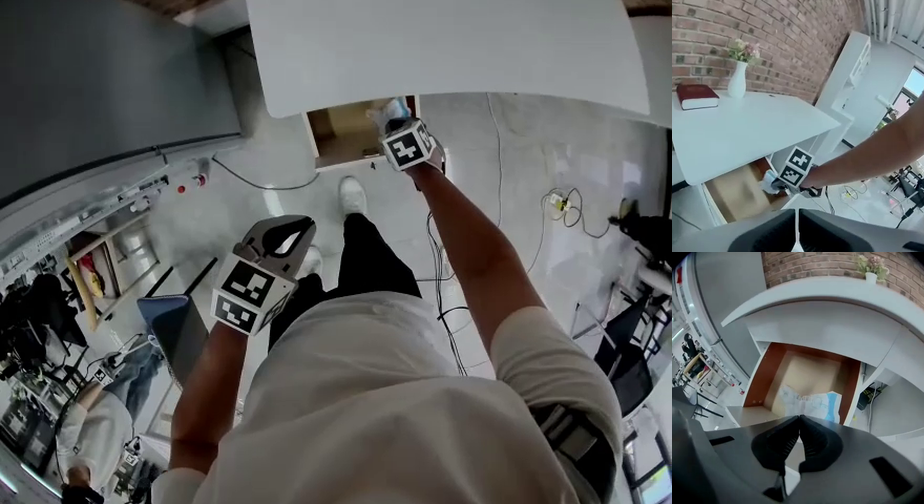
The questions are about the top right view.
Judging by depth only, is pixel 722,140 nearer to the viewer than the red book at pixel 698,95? Yep
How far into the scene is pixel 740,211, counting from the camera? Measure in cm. 38 centimeters
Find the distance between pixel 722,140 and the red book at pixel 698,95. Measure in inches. 11 inches
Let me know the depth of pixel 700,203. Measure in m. 0.66 meters
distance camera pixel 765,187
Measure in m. 0.41 meters
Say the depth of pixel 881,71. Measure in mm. 2478 millimeters
